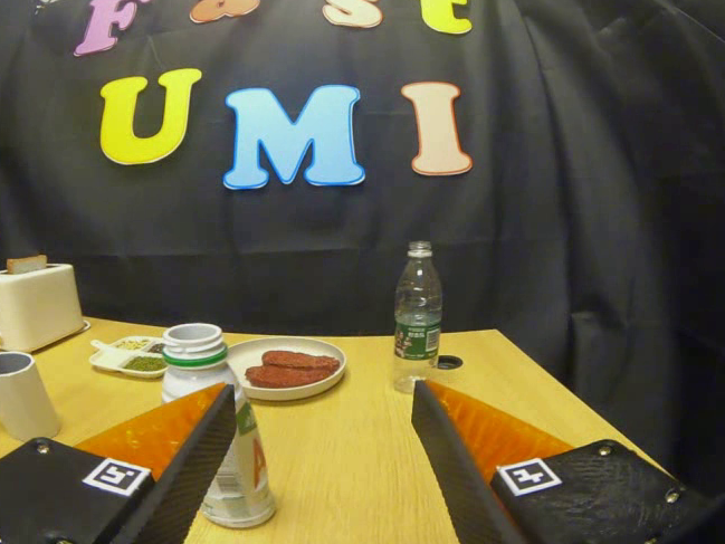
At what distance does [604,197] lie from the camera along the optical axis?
0.722 m

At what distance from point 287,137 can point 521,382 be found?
31.27 inches

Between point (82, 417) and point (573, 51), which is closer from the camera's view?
point (82, 417)

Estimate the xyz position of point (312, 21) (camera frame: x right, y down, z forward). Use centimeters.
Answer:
(-12.7, -81.1, 80.1)

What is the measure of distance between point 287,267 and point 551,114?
0.820 metres

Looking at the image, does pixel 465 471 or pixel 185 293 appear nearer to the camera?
pixel 465 471

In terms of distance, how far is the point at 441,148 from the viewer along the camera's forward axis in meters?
0.849

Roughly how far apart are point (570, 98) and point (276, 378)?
3.202 ft

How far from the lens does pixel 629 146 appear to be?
2.175ft

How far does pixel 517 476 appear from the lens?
7.3cm

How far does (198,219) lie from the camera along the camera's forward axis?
34.24 inches

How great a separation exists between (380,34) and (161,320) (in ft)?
3.619

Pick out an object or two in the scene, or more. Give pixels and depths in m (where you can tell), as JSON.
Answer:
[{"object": "clear water bottle", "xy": [417, 317]}, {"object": "small divided dish", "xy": [129, 356], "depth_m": 0.508}, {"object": "white juice bottle", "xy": [234, 455]}, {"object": "white cup", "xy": [18, 393]}, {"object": "white plate", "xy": [324, 377], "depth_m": 0.490}, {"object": "wooden table", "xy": [345, 489], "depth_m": 0.266}]

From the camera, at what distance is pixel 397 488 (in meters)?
0.266

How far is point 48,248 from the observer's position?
87.2 cm

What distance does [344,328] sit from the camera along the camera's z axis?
90.6 centimetres

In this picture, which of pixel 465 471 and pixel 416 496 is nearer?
pixel 465 471

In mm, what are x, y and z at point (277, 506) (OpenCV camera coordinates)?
(-63, 224, 236)
